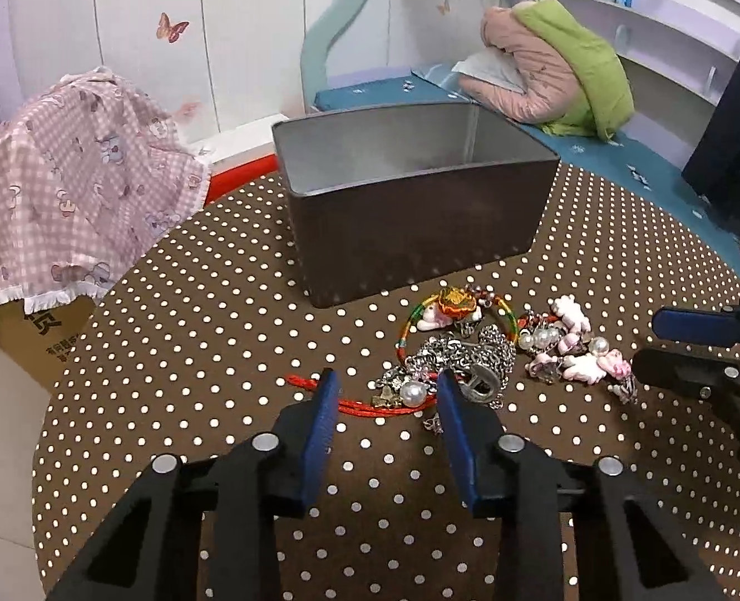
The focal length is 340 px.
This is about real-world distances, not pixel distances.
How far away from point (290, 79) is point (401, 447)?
145.3cm

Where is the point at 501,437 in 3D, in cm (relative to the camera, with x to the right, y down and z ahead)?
(3.2, 3.4, 7.4)

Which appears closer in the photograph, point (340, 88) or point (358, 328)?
point (358, 328)

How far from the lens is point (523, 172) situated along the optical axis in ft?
0.487

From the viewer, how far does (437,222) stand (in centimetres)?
15.7

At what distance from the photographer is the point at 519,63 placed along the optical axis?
0.959m

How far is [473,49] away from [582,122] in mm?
842

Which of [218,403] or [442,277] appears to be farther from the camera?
[442,277]

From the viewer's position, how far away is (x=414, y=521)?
10.9 centimetres

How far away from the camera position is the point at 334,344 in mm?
162

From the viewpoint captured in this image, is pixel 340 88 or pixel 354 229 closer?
pixel 354 229

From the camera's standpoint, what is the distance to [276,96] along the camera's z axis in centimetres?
118.6

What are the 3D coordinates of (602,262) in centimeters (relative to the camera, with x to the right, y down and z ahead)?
(16.0, -2.6, 19.5)

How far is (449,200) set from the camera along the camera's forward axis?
149mm

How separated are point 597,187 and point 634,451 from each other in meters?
0.248

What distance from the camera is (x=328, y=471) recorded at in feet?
0.404

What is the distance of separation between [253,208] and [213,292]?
0.083 meters

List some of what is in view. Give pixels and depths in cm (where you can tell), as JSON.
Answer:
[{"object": "grey metal box", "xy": [414, 224], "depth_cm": 15.3}, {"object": "red cord", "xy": [365, 407]}, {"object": "pink checked cloth", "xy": [43, 202]}, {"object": "brown dotted round table", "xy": [221, 324], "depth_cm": 17.1}, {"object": "colourful bracelet", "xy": [453, 307]}]
